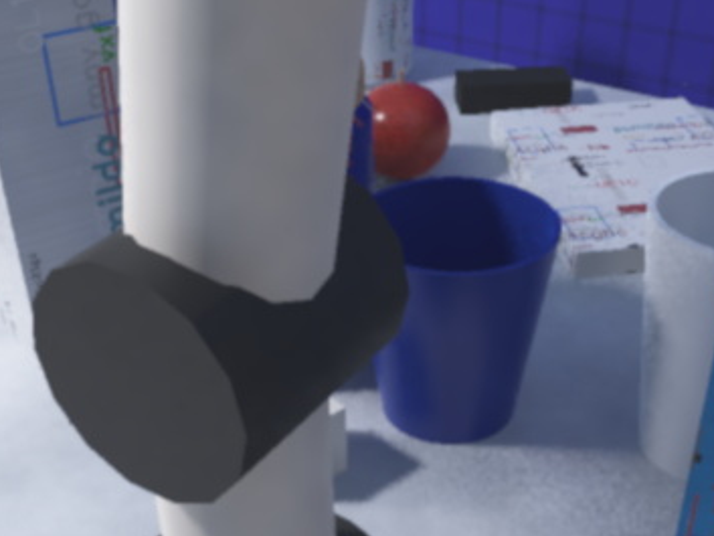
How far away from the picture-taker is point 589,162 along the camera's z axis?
2.164 feet

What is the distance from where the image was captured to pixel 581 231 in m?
0.586

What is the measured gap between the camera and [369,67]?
80.3 centimetres

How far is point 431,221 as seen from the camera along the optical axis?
18.84 inches

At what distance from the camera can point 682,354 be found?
40.5 centimetres

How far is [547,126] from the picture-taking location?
0.708 meters

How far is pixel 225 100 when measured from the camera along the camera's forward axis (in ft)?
0.743
